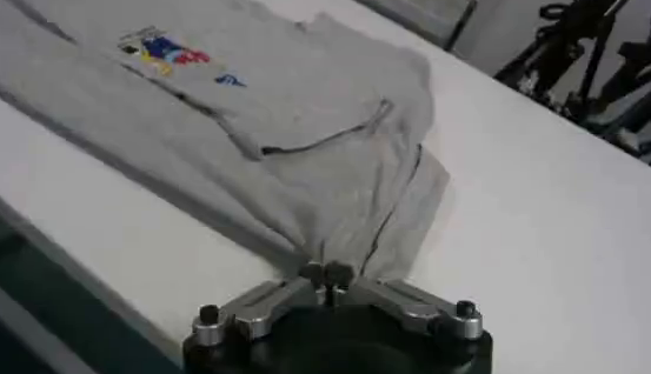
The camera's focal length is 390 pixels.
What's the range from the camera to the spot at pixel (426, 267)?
I'd estimate 292 millimetres.
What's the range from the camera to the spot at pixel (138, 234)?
I'd estimate 245 millimetres.
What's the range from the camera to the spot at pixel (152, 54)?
I'd estimate 364 millimetres.
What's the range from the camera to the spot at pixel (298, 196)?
I'd estimate 289 millimetres.
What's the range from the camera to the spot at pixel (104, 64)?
I'd estimate 337 millimetres.
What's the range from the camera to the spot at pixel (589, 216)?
I'd estimate 421 millimetres.
